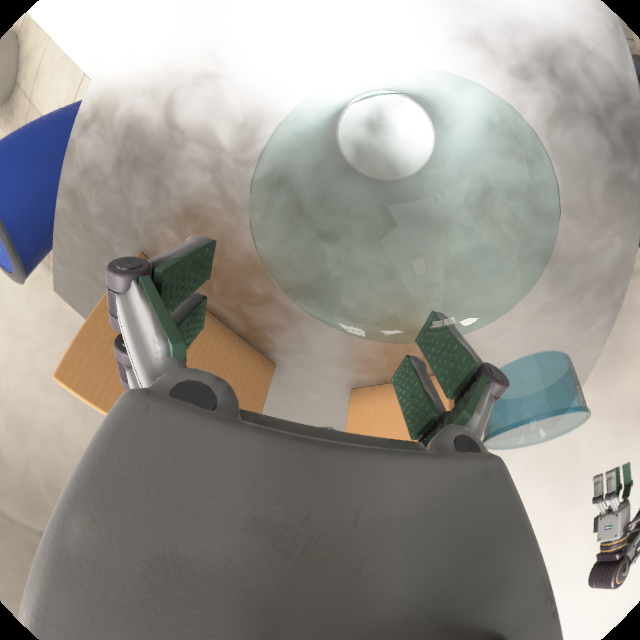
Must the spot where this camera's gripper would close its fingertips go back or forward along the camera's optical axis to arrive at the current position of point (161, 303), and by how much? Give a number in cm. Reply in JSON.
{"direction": "back", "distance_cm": 7.4}

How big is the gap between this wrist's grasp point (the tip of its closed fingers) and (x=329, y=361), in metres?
0.325

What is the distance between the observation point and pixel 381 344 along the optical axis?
380mm

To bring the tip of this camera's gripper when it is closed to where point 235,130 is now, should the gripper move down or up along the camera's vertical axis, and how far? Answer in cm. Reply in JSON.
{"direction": "up", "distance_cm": 16.6}

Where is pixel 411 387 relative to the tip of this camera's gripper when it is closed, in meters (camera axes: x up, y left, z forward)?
(-0.035, -0.050, -0.005)

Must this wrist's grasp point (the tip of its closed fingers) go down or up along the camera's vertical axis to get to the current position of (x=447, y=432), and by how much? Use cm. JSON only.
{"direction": "down", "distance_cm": 2.6}

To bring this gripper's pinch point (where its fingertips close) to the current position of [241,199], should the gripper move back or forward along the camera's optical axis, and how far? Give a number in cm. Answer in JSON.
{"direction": "forward", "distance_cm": 10.2}

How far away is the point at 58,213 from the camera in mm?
256

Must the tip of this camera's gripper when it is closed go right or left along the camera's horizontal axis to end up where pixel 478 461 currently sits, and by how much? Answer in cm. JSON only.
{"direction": "right", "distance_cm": 3.5}

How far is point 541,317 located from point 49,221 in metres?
1.338

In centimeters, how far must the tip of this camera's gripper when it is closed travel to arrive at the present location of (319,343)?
28.0

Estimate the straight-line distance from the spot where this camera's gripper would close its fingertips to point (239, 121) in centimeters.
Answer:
18.7

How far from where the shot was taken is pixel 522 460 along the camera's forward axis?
2.723 feet

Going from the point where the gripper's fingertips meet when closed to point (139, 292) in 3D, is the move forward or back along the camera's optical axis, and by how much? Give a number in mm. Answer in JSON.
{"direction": "back", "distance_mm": 73}

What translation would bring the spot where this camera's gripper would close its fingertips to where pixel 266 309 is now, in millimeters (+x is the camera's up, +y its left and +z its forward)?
(15, 74, 234)

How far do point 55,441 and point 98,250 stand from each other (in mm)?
3344

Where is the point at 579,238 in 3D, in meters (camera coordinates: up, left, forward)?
(0.090, -0.285, 0.168)

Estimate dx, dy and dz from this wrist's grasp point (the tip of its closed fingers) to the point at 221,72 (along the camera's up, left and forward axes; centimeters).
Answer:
(20.3, 7.9, 0.0)

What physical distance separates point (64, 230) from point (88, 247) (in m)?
0.076

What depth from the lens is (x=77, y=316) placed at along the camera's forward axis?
223.5 cm
